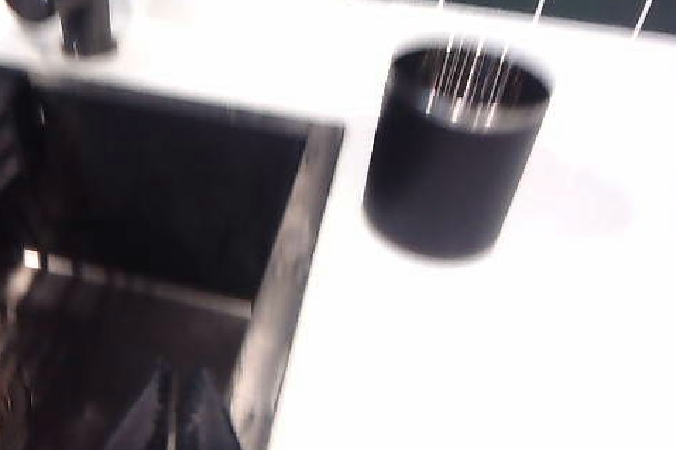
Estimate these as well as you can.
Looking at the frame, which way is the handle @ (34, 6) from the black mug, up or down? Up.
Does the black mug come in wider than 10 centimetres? No.
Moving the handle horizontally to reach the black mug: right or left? Right.
